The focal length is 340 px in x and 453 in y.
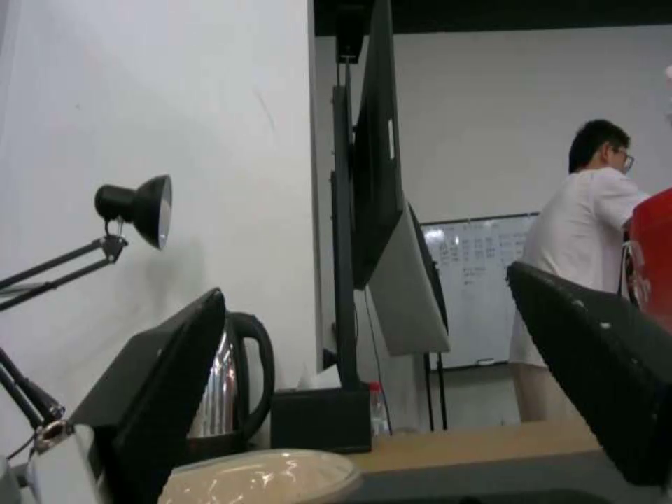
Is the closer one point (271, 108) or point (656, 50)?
point (271, 108)

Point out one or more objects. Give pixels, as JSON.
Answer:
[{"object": "bowl", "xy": [259, 477]}]

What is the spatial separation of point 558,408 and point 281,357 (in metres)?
1.082

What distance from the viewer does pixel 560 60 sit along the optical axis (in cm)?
340.9

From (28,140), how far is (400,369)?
98.71 inches

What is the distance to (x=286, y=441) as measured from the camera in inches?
26.45

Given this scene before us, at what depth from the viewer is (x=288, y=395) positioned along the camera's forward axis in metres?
0.695

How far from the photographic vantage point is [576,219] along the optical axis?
127.1 centimetres

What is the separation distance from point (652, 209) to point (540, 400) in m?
1.035

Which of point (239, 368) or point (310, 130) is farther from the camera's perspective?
point (310, 130)

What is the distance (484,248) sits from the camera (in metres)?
2.776

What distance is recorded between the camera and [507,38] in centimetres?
344.7

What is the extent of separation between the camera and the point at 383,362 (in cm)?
282.3

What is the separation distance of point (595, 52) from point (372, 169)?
3740 millimetres

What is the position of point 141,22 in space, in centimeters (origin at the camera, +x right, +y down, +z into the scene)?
(-57.2, -51.4, 99.7)

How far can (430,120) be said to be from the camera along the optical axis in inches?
128.85

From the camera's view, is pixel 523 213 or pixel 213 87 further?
pixel 523 213

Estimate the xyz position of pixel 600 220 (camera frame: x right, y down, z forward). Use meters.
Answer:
(0.970, -0.096, 1.239)
